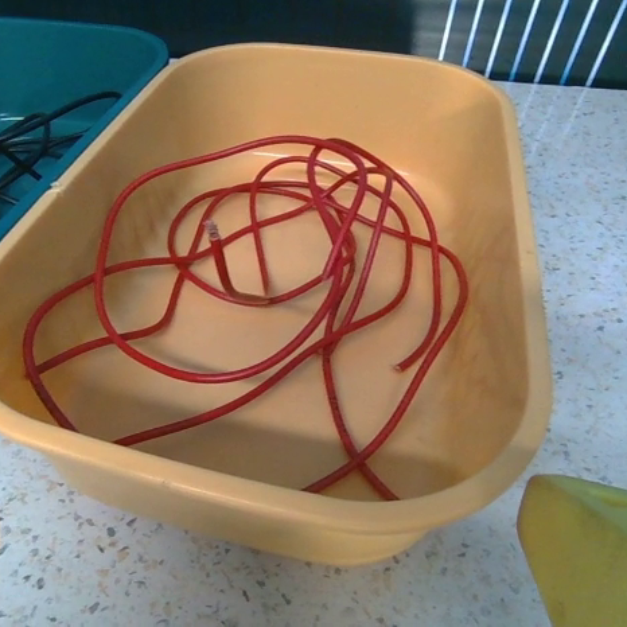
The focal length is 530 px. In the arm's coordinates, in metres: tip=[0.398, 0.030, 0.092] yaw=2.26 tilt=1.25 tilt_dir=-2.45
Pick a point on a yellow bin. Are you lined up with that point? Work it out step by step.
Yellow bin: pixel (219, 486)
Where the gripper would land, going straight down: below the picture
Gap right in the picture ≈ -0.007 m
Gap up in the picture ≈ 0.011 m
Picture right, in the arm's axes = (cos(yaw), sin(yaw)) = (cos(2.26), sin(2.26)) = (-0.636, 0.772)
Picture up, in the arm's axes = (-sin(yaw), cos(yaw)) = (-0.772, -0.636)
Move = gap right × picture right + gap up × picture up = -0.007 × (-0.636, 0.772) + 0.011 × (-0.772, -0.636) = (-0.004, -0.012) m
New position = tip + move = (0.398, 0.030) + (-0.004, -0.012) = (0.394, 0.018) m
Length of the move = √((-0.004)² + (-0.012)²) = 0.013 m
Lined up (within 0.02 m)? 0.013 < 0.02, so yes
